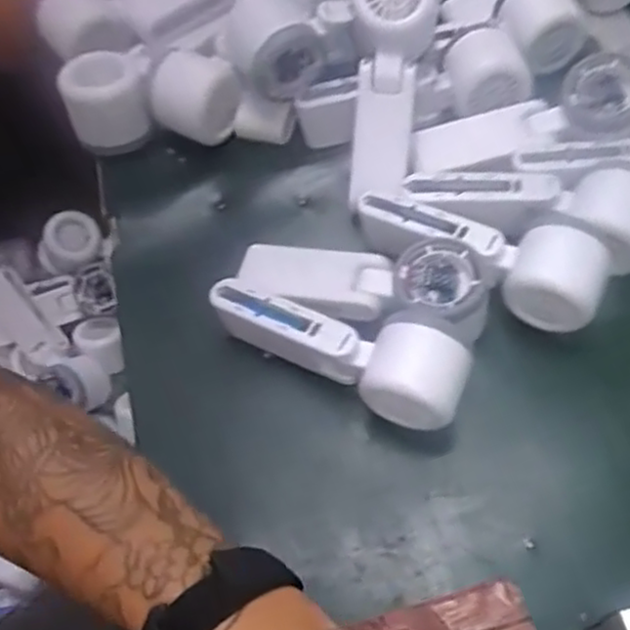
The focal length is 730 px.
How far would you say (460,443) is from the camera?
433mm

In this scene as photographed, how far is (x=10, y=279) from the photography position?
0.767m

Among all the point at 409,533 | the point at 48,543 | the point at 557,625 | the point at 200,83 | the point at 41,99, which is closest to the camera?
the point at 48,543

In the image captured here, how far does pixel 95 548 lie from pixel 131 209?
30.9 centimetres

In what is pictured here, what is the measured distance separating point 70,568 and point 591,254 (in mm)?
335

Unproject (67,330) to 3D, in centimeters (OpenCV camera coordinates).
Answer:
(-25.7, 2.1, 80.5)

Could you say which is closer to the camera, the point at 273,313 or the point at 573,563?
the point at 573,563

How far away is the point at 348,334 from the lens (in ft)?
1.427

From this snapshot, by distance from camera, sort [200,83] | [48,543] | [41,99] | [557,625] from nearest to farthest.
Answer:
[48,543], [557,625], [200,83], [41,99]

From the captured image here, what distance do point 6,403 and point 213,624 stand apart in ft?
0.501

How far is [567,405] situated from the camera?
0.439 meters

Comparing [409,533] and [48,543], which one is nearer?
[48,543]

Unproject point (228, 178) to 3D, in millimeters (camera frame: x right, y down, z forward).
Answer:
(-62, -100, 568)

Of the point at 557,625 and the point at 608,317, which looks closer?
the point at 557,625

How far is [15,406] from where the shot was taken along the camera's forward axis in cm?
35.9

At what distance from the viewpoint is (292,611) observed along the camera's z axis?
298 mm

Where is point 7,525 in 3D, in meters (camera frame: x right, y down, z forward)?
(-0.138, 0.097, 0.340)

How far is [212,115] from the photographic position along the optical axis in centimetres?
55.9

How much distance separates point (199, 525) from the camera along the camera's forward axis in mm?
325

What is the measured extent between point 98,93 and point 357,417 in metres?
0.293

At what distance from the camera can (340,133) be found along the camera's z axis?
0.548 metres

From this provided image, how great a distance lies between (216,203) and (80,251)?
316mm

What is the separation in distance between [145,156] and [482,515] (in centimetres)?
36.3
